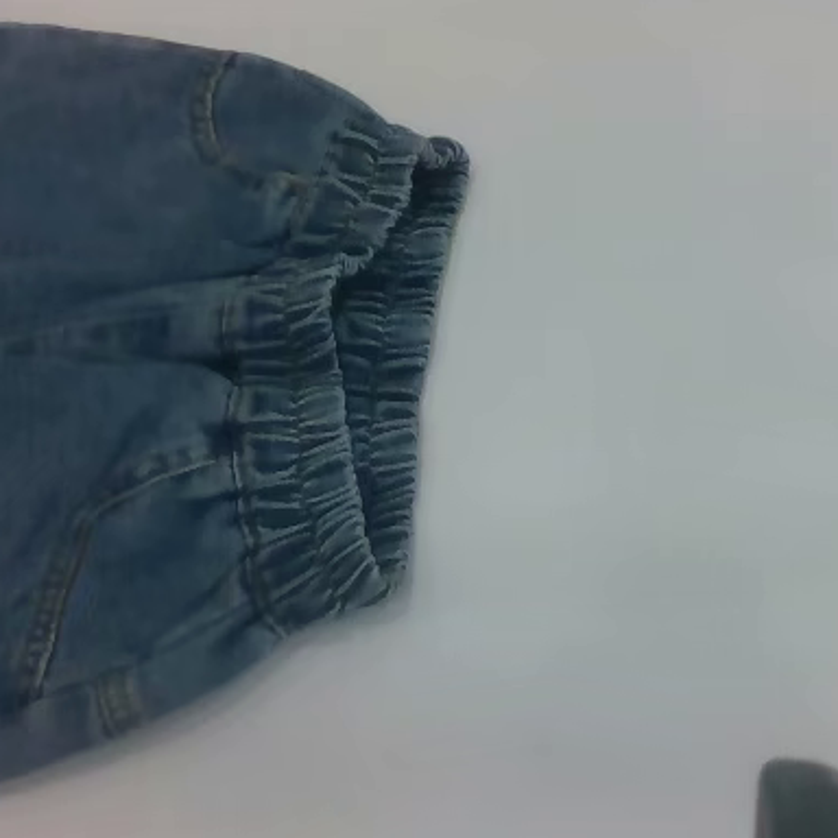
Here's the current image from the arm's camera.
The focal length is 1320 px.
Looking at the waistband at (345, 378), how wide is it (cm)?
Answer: Maybe 7.2 centimeters.
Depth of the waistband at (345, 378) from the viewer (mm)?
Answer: The camera is 501 millimeters from the waistband at (345, 378).
